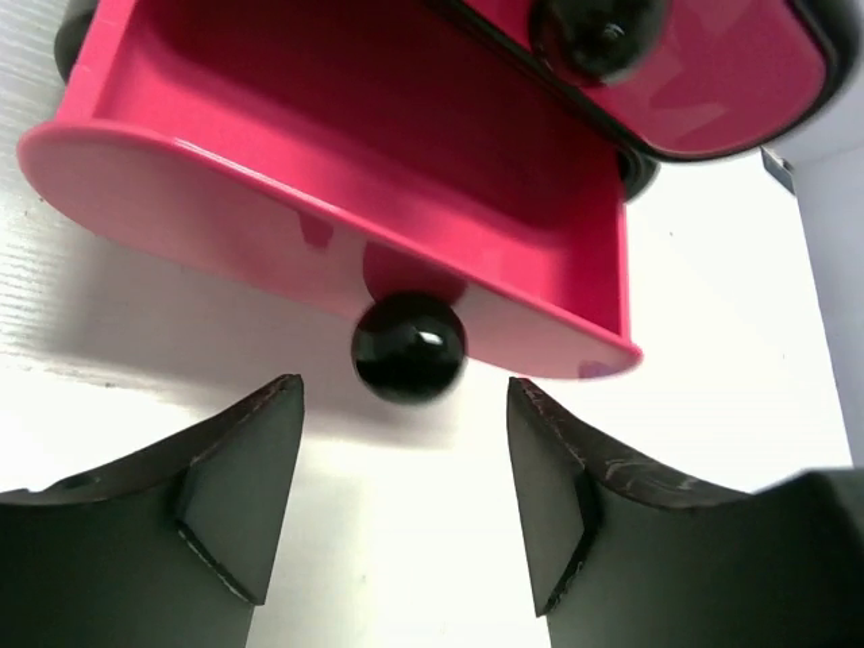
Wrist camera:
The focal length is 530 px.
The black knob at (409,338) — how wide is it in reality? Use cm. approximately 2.9 cm
